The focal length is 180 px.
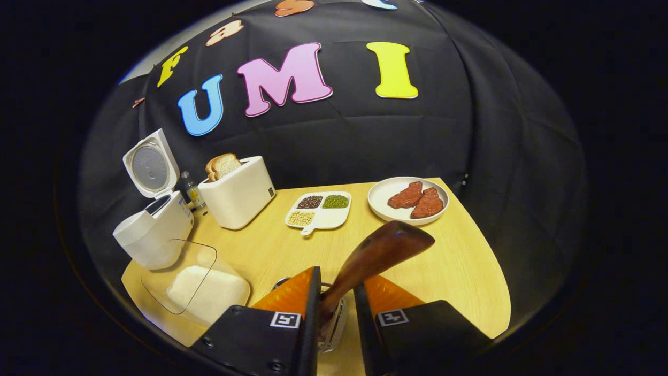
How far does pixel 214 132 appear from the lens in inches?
23.98

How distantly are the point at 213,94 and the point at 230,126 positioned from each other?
22.1 cm

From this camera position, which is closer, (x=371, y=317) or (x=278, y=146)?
(x=371, y=317)

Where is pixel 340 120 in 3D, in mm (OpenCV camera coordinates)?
(23, -269, 561)

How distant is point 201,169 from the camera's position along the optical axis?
715 mm

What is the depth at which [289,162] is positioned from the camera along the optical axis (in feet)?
2.159

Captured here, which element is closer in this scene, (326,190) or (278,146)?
(326,190)

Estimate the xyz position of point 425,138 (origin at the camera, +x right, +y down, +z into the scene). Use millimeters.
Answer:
(344, -214, 552)

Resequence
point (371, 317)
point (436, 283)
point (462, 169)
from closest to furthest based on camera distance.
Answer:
1. point (371, 317)
2. point (436, 283)
3. point (462, 169)

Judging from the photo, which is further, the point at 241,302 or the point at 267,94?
the point at 267,94

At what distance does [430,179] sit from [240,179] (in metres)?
0.552

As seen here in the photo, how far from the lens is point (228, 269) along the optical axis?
197mm

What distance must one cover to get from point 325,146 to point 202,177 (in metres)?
0.707

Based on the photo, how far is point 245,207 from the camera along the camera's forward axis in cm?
42.7

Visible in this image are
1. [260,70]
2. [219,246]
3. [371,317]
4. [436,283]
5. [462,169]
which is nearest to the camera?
[371,317]

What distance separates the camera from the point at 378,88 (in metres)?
0.485

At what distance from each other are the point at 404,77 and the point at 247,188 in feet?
2.183

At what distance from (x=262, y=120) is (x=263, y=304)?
2.213 ft

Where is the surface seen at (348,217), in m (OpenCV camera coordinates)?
(0.035, 0.079, 0.391)

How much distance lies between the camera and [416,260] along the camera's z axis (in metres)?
0.239

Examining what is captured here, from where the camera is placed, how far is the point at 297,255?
1.005 feet

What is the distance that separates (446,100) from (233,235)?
88.2cm

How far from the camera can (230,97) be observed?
1.727ft
